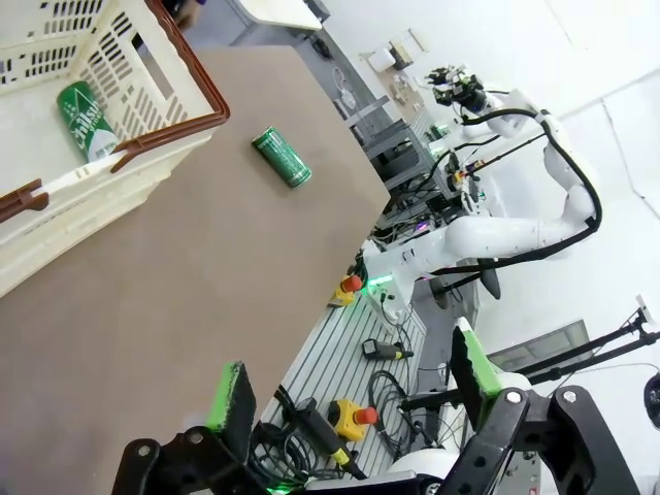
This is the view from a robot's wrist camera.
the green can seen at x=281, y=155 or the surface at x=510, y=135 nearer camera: The green can seen at x=281, y=155.
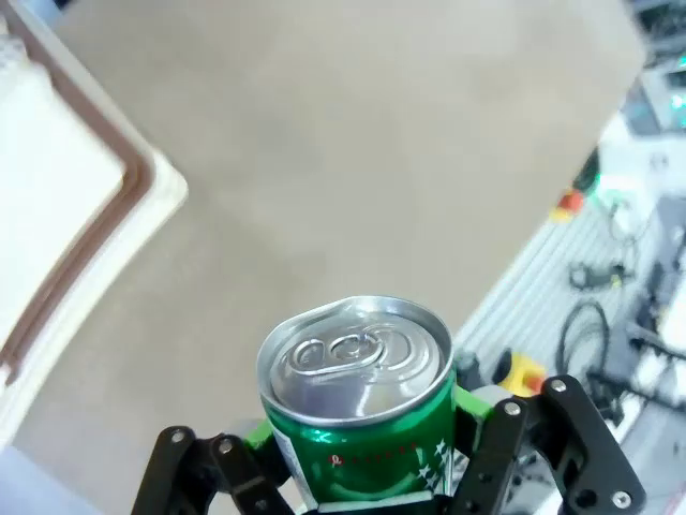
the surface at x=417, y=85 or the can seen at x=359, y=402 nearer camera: The can seen at x=359, y=402.
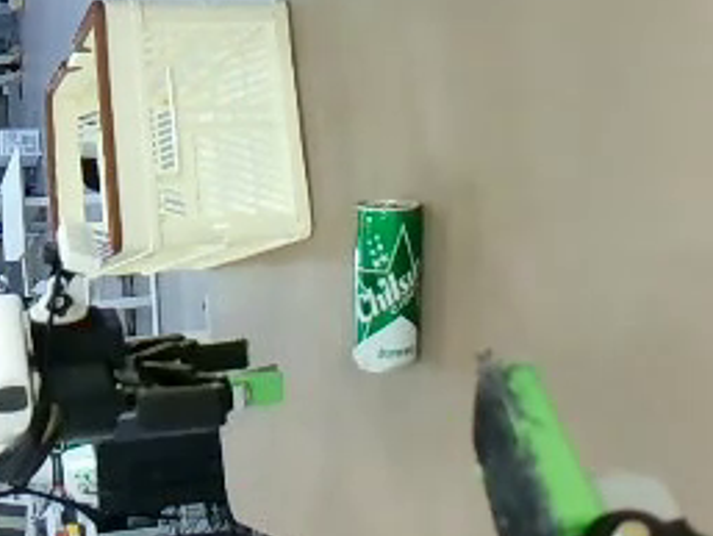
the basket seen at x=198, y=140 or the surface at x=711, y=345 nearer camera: The surface at x=711, y=345.
